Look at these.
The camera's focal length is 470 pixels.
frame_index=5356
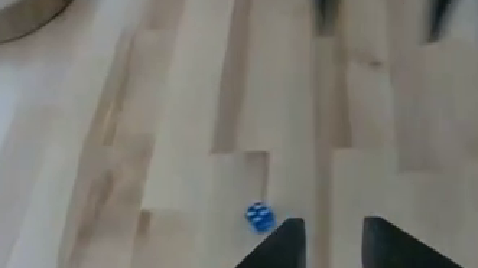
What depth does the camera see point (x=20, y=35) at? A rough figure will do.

18 in.

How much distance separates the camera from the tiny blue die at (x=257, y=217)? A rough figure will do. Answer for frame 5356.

12 in.

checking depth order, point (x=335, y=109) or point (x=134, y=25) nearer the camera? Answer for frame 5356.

Point (x=335, y=109).

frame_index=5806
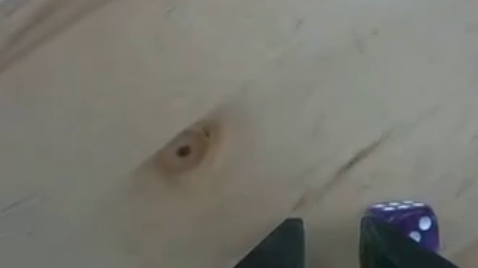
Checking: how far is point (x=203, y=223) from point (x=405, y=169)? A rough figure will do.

2 in.

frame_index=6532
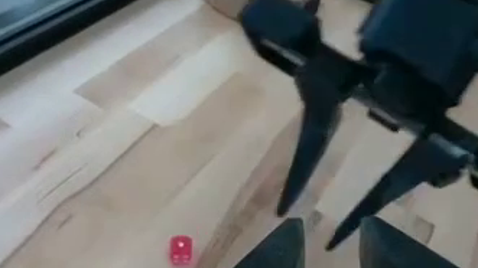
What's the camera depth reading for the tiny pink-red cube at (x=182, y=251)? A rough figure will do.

12 in.

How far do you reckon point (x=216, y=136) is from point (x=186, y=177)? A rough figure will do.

2 in.

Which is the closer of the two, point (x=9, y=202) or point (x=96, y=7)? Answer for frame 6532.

Point (x=9, y=202).

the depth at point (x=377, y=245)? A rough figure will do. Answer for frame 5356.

3 in.

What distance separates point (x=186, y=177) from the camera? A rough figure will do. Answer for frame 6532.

14 in.

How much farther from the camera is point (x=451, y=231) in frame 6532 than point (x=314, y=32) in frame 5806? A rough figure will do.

9 in.

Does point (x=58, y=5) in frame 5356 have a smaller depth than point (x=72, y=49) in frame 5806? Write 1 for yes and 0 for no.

0

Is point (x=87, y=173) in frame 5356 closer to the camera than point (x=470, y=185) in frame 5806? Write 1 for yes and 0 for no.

0

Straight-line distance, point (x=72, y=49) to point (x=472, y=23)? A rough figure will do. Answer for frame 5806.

4 in.

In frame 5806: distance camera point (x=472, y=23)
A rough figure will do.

5 in.

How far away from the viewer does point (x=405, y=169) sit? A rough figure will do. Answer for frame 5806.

5 in.

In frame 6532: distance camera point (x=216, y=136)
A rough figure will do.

15 in.

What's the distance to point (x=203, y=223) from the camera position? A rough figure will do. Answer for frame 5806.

4 in.

